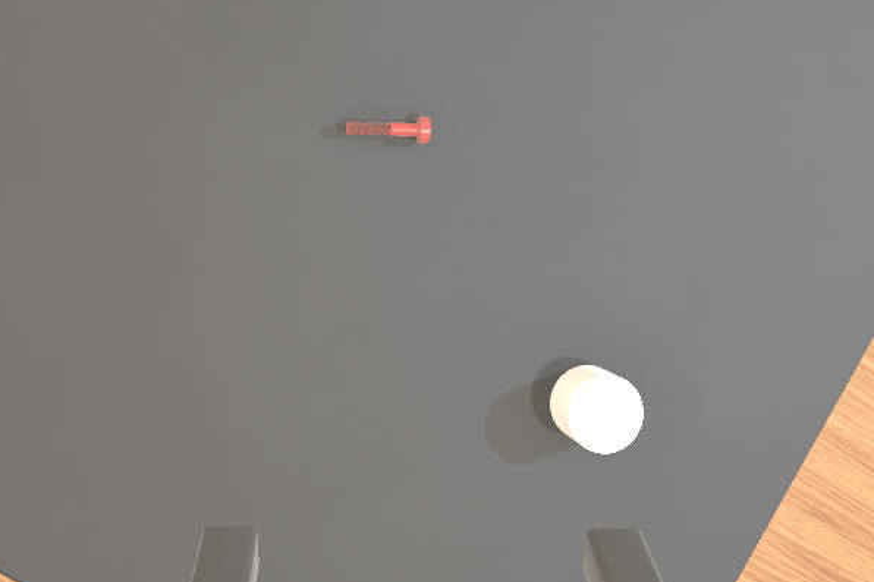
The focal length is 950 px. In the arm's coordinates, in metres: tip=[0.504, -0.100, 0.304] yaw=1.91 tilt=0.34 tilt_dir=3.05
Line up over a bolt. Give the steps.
Bolt: at (393, 129)
Where the gripper would land: (276, 298)
Gap right in the picture ≈ 0.049 m
Gap up in the picture ≈ 0.074 m
Picture right, in the arm's axes = (cos(yaw), sin(yaw)) = (cos(1.91), sin(1.91)) = (-0.333, 0.943)
Picture up, in the arm's axes = (-sin(yaw), cos(yaw)) = (-0.943, -0.333)
Move = gap right × picture right + gap up × picture up = 0.049 × (-0.333, 0.943) + 0.074 × (-0.943, -0.333) = (-0.086, 0.022) m
Goal = tip + move = (0.504, -0.100) + (-0.086, 0.022) = (0.418, -0.078) m
Distance to move = √((-0.086)² + 0.022²) = 0.089 m
Already lined up (within 0.02 m)? 0.089 ≥ 0.02, so no
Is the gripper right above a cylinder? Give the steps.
Cylinder: at (597, 408)
Where the gripper would land: (276, 298)
Gap right in the picture ≈ 0.136 m
Gap up in the picture ≈ -0.046 m
Picture right, in the arm's axes = (cos(yaw), sin(yaw)) = (cos(1.91), sin(1.91)) = (-0.333, 0.943)
Picture up, in the arm's axes = (-sin(yaw), cos(yaw)) = (-0.943, -0.333)
Move = gap right × picture right + gap up × picture up = 0.136 × (-0.333, 0.943) + (-0.046) × (-0.943, -0.333) = (-0.002, 0.144) m
Goal = tip + move = (0.504, -0.100) + (-0.002, 0.144) = (0.502, 0.044) m
Distance to move = √((-0.002)² + 0.144²) = 0.144 m
Lined up (within 0.02 m)? 0.144 ≥ 0.02, so no
